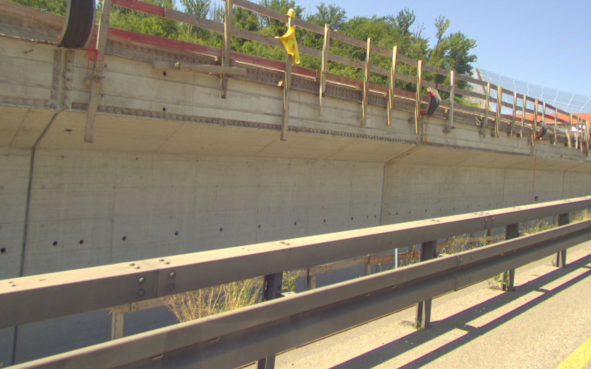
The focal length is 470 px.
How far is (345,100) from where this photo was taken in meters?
10.8

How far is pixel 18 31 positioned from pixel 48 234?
3085 millimetres

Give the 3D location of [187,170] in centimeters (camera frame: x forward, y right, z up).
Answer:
(900, -214, 27)

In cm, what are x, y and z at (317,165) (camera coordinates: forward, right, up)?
(1187, 52, 47)

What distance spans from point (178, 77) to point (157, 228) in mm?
2812

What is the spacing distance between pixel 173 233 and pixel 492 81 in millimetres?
12560

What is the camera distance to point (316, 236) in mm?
12030

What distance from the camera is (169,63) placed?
23.3 ft

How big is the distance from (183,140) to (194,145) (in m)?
0.41

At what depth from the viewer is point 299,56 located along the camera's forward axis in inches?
362

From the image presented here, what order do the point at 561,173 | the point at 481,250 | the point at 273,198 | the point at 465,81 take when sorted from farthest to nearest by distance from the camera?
the point at 561,173, the point at 465,81, the point at 481,250, the point at 273,198

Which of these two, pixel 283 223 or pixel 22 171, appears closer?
pixel 22 171

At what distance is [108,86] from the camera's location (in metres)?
6.60

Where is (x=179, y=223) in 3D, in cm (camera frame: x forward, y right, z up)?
(895, -228, -73)

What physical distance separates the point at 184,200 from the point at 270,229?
8.20ft

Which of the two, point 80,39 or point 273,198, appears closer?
point 80,39

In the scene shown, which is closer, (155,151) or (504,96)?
(155,151)

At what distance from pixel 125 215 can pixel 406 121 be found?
26.1 ft

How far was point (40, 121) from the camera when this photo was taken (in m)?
6.25

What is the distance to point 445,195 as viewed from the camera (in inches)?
679

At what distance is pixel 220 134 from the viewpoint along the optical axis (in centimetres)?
867

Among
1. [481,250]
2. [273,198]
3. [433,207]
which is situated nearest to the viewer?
[273,198]

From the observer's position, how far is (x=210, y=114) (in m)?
8.07
